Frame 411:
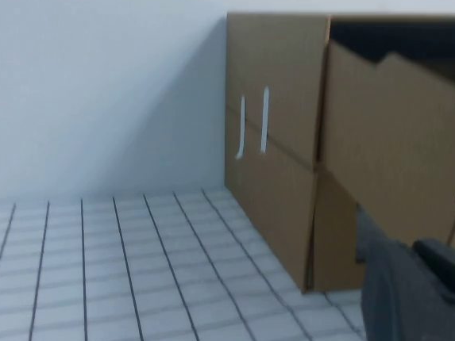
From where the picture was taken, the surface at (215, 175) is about 76 cm away.
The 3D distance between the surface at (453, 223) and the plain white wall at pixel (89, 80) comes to 53 cm.
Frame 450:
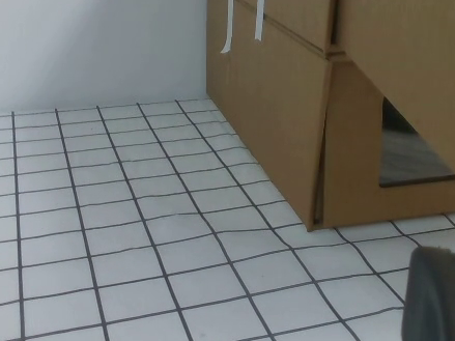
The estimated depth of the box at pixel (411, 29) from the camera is 32 cm.
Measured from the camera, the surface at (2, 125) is 67 cm away.
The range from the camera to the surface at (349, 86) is 43 cm.
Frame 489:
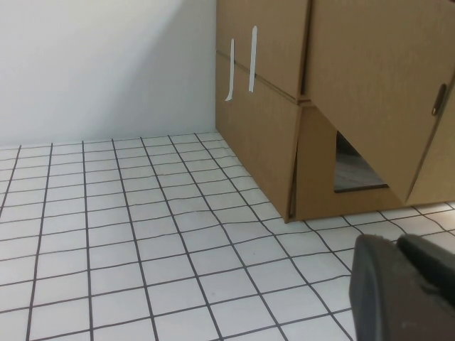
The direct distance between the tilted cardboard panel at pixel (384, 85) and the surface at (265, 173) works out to 25 cm.
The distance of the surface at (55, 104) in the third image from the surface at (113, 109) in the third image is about 9 cm.
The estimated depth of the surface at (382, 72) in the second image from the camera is 35 cm.
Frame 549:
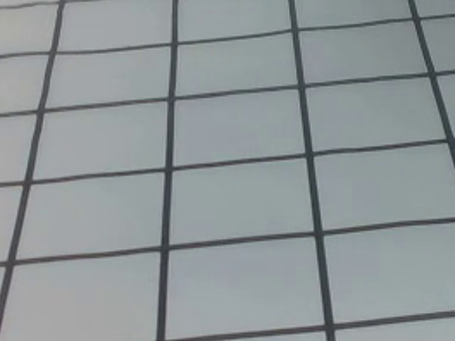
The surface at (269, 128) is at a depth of 35 cm.
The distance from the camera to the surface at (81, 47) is 41 cm.
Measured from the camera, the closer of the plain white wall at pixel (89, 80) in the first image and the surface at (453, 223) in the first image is the surface at (453, 223) in the first image.
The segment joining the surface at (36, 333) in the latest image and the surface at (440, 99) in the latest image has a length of 15 cm.
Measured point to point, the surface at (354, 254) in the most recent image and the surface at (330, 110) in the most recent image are 7 cm apart.
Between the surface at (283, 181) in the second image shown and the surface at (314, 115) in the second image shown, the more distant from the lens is the surface at (283, 181) in the second image shown.
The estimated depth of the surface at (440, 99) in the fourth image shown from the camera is 35 cm.
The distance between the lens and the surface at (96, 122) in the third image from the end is 68 cm.
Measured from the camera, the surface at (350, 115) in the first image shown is 37 cm away.
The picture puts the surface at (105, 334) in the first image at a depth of 42 cm.
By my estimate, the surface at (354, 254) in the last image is 30 cm from the camera.
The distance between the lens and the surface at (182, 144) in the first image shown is 73 cm.
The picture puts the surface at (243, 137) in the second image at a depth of 61 cm.
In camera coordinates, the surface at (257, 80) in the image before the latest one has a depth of 52 cm.
